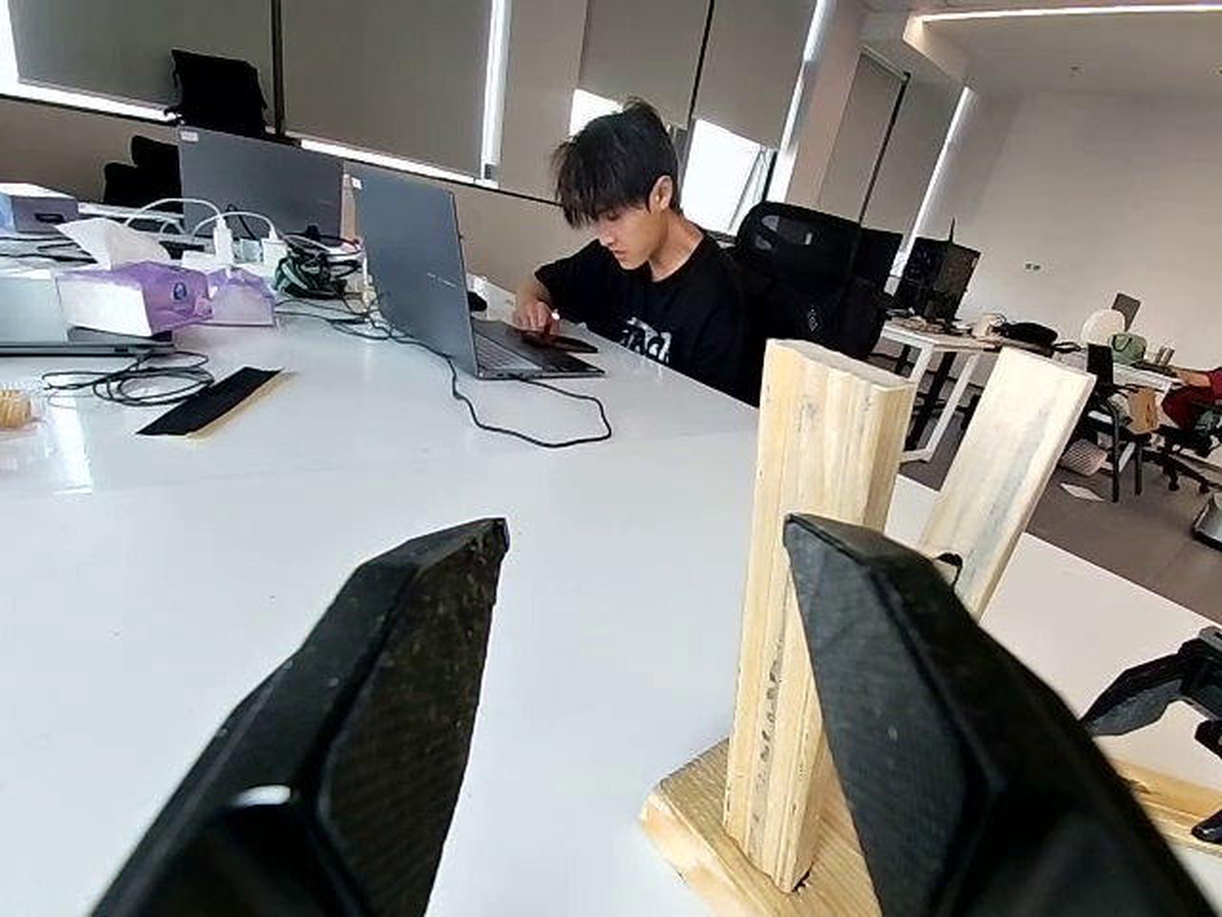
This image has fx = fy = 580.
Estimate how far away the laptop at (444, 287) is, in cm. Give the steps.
Actual size ≈ 39.6 cm
Opposite edges: (351, 176), (521, 378)
Apparent size = √((521 − 351)² + (378 − 176)²) = 264 px
Depth = focal length × actual size / apparent size = 580 × 39.6 / 264 = 87.0 cm
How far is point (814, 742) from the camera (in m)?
0.200
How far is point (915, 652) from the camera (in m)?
0.060
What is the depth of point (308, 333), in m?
0.884
